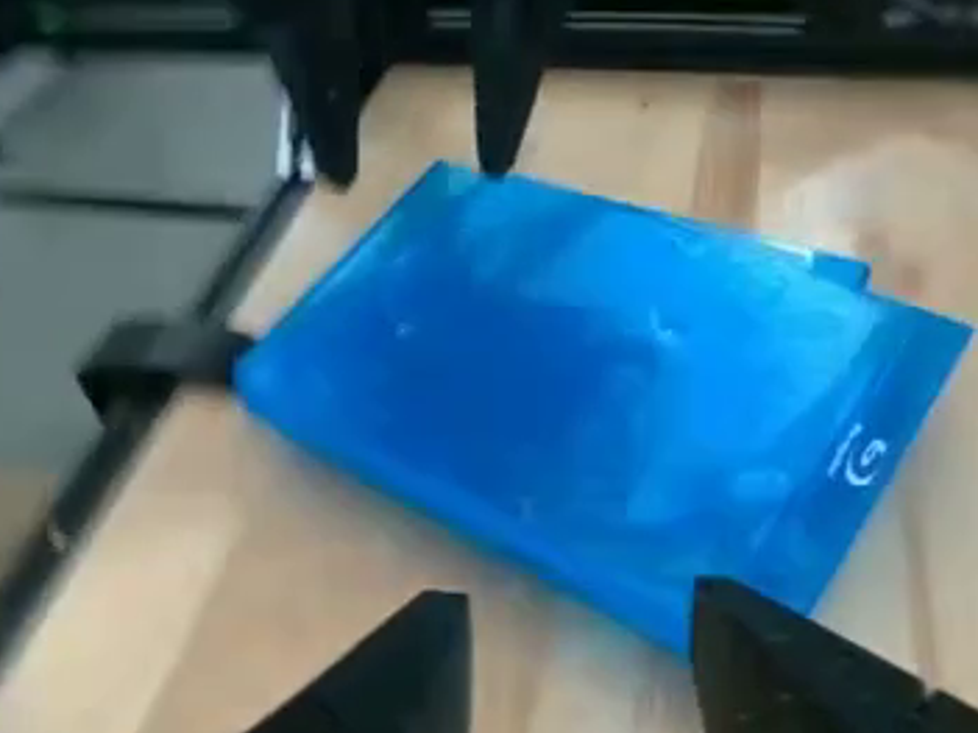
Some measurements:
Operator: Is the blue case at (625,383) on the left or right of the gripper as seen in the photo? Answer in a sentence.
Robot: In the photo, the blue case is found to the right of the gripper.
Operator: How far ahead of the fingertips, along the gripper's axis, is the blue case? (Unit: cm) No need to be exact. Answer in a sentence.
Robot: The remaining forward travel before the fingers are even with the blue case is 16 cm.
